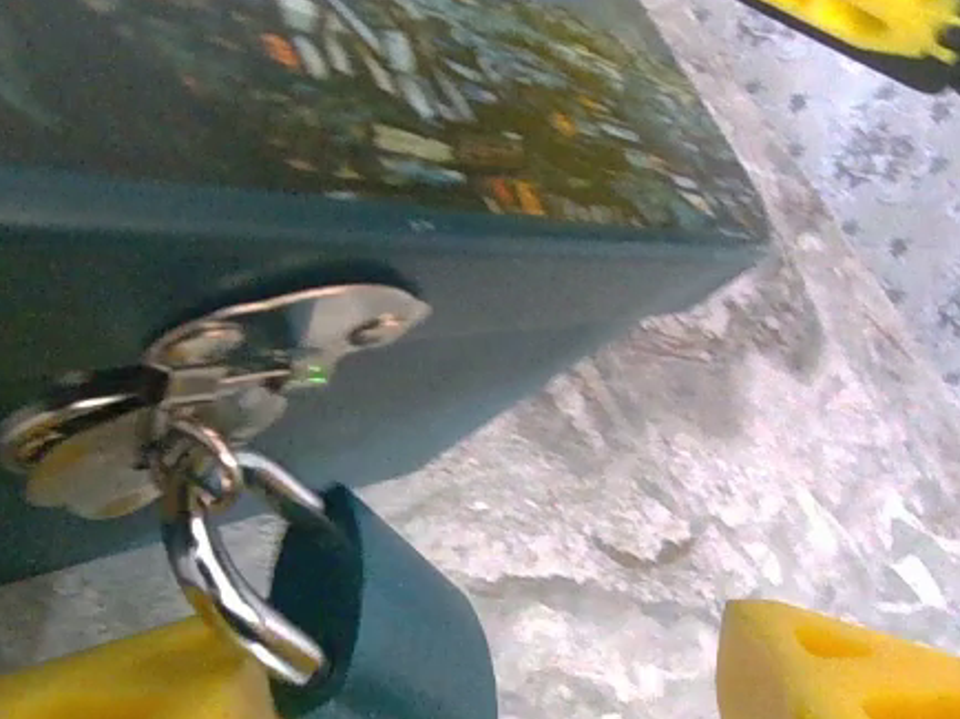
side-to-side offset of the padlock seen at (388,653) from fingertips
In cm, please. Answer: left: 1.1 centimeters
